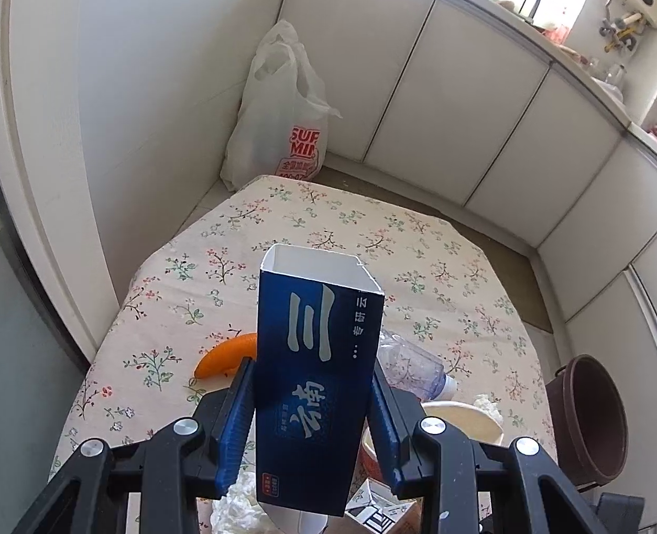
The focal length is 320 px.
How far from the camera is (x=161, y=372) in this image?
0.867ft

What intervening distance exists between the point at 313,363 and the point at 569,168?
1.227 metres

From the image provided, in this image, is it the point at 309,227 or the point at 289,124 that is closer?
the point at 309,227

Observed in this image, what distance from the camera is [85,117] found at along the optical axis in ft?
0.882

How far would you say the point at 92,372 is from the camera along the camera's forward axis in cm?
23.2

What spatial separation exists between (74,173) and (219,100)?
0.579 meters

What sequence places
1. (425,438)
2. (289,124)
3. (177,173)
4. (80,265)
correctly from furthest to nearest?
(289,124) > (177,173) > (80,265) > (425,438)

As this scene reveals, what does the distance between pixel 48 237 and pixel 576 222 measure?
4.500 feet

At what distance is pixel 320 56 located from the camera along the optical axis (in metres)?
0.799

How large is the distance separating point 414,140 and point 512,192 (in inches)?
16.07

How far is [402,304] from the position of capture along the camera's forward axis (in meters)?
0.425

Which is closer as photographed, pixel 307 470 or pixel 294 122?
pixel 307 470

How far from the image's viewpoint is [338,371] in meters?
0.099

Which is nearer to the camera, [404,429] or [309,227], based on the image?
[404,429]

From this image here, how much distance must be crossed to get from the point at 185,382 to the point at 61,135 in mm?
235

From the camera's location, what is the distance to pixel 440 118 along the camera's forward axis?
884 mm

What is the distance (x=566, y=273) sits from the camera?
935 millimetres

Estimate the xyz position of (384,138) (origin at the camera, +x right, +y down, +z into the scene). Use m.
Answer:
(0.183, -0.410, 0.967)

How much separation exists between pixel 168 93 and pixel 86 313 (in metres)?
0.394

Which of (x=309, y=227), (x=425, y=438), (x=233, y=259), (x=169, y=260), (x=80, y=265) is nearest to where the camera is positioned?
(x=425, y=438)

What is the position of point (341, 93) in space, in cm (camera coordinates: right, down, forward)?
(4.6, -52.4, 87.6)

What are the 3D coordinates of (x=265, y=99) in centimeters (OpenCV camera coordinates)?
(-15.1, -42.1, 72.0)

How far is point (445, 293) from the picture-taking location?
1.546 ft
